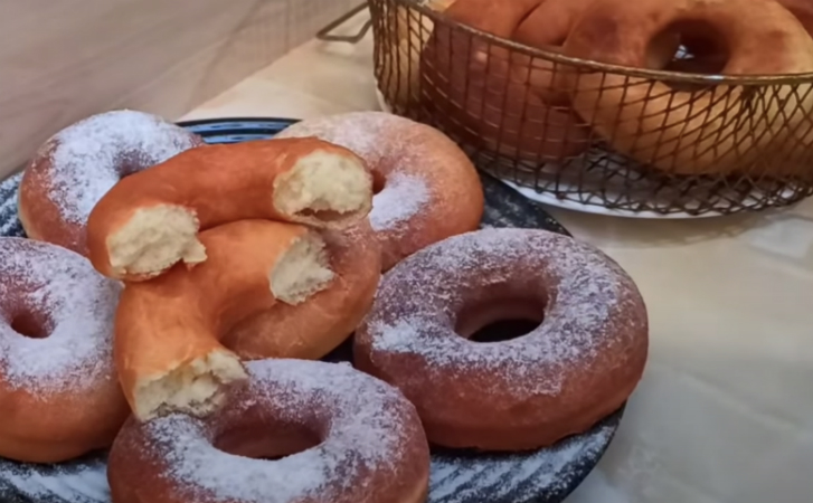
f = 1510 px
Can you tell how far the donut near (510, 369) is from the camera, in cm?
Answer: About 47.6 centimeters
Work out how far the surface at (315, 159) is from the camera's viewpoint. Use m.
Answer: About 0.489 meters
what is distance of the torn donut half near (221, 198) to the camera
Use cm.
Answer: About 48.5 centimeters
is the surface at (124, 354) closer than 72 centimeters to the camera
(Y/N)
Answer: Y
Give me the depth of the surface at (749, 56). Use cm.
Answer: About 58.8 centimeters
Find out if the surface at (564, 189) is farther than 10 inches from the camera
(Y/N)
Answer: Y
